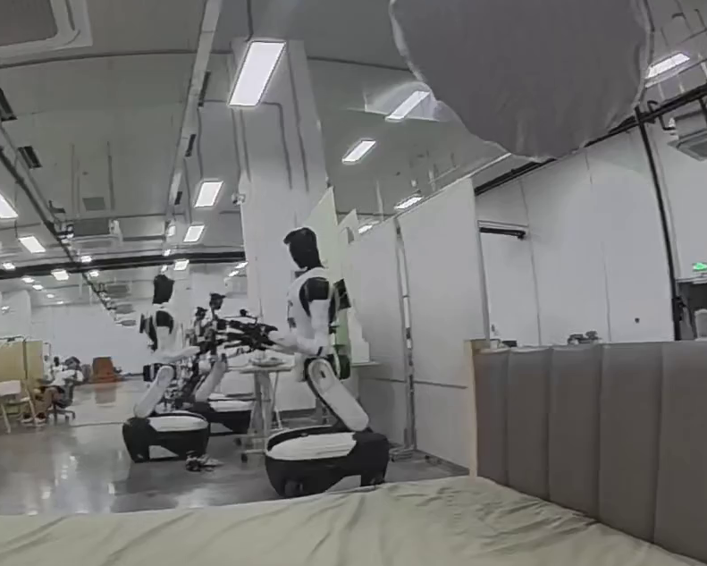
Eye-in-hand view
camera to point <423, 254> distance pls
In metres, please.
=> 3.632 metres
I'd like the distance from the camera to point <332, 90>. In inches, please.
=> 318.1 inches
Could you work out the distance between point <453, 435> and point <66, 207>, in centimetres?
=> 827.4 centimetres
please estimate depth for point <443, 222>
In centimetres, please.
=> 335.4 centimetres
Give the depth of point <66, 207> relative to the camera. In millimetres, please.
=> 8503 millimetres
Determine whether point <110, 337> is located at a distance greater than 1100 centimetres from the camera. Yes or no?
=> no
